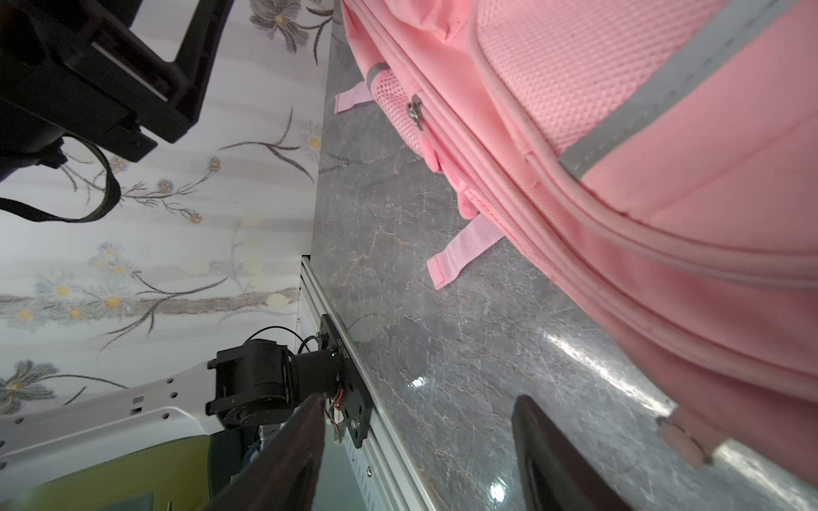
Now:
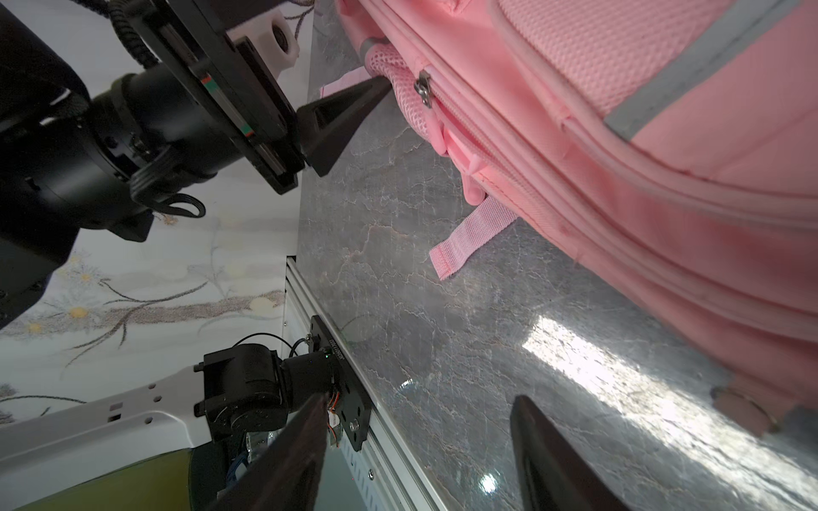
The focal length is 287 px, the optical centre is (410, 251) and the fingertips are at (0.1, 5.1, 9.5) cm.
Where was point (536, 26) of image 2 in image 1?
[507, 64]
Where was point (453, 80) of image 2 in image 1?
[440, 106]
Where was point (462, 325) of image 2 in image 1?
[454, 334]
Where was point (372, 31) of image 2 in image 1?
[375, 54]
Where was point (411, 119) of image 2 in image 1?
[406, 137]
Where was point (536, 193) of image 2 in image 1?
[509, 218]
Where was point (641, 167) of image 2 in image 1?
[587, 206]
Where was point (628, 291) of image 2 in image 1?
[592, 316]
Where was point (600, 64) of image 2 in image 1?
[558, 104]
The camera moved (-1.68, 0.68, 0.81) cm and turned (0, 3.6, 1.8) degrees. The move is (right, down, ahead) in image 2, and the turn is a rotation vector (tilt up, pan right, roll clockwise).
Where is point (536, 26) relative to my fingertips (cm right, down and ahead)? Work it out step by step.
Same point in image 1: (507, 64)
Lens distortion: small
Without the rotation = (507, 64) rotated by (0, -3.6, -1.8) degrees = (482, 65)
Disparity in x = 482 - 536 = -54 px
Pixels from centre = 482 - 410 = 72 px
Depth = (focal length × move right - pixels from centre × move ahead) / disparity = (287 × (-1.68) - 72 × 0.81) / (-54) = (-482.16 - 58.32) / (-54) = -540.48 / (-54) = 10.0 cm
Right of the camera ≈ 4.4 cm
Down from the camera ≈ -7.3 cm
Offset = (right, down, depth) - fingertips = (4.4, -7.3, 10.0) - (0.1, 5.1, 9.5) = (4.3, -12.4, 0.5) cm
Between the fingers? no
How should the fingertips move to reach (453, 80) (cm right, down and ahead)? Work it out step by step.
Same point in image 1: (440, 106)
Lens distortion: small
Without the rotation = (440, 106) rotated by (0, -3.6, -1.8) degrees = (417, 106)
Disparity in x = 417 - 453 = -36 px
Pixels from centre = 417 - 410 = 7 px
Depth = (focal length × move right - pixels from centre × move ahead) / disparity = (287 × (-1.68) - 7 × 0.81) / (-36) = (-482.16 - 5.67) / (-36) = -487.83 / (-36) = 13.6 cm
Right of the camera ≈ 2.1 cm
Down from the camera ≈ -7.5 cm
Offset = (right, down, depth) - fingertips = (2.1, -7.5, 13.6) - (0.1, 5.1, 9.5) = (2.0, -12.6, 4.1) cm
Between the fingers? no
